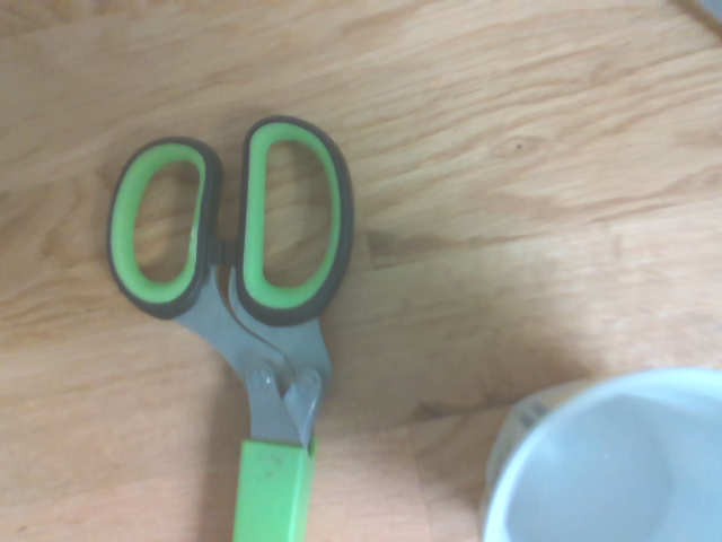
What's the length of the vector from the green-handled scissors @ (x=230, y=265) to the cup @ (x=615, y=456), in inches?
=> 5.2 in
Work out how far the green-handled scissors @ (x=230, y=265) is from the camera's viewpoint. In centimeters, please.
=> 21.0 cm
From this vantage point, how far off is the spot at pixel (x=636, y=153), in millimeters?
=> 216 mm
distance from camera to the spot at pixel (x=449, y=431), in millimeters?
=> 216 mm
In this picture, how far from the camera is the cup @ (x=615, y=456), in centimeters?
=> 21.1 cm
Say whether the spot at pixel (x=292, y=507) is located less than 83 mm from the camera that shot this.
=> no
